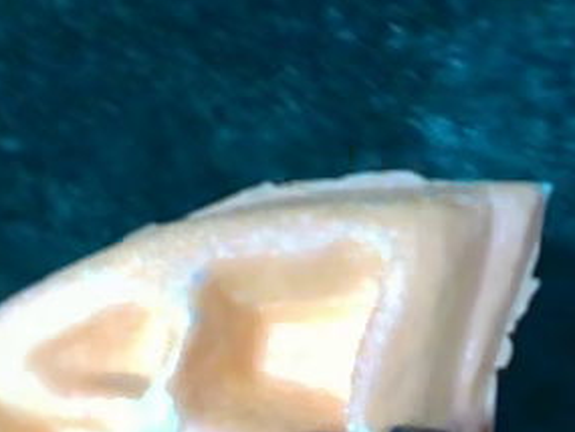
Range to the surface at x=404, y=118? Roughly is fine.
about 0.21 m

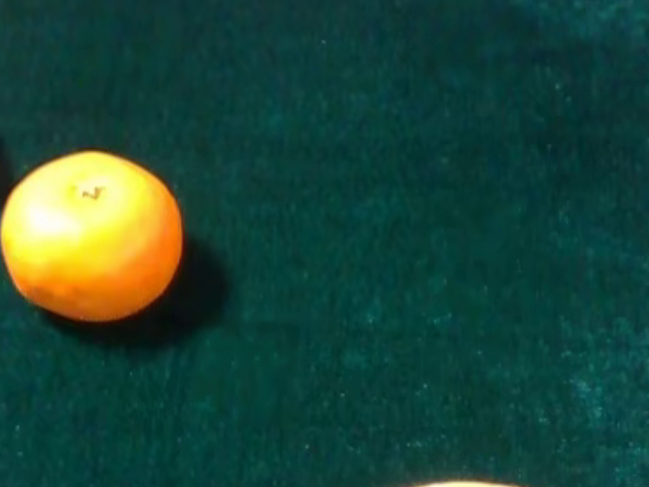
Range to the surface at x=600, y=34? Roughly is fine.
about 0.61 m

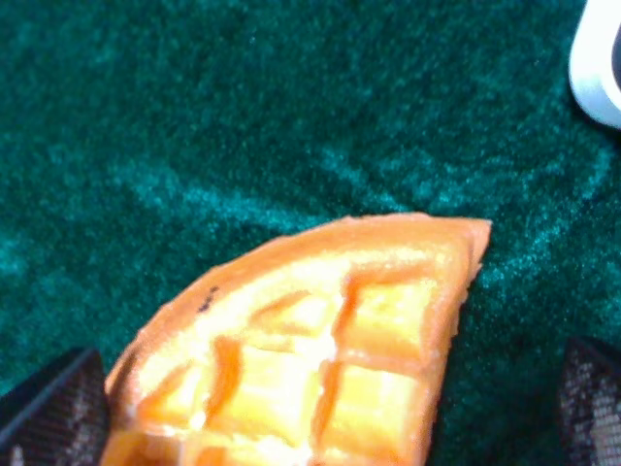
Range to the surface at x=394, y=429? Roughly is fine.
about 0.12 m

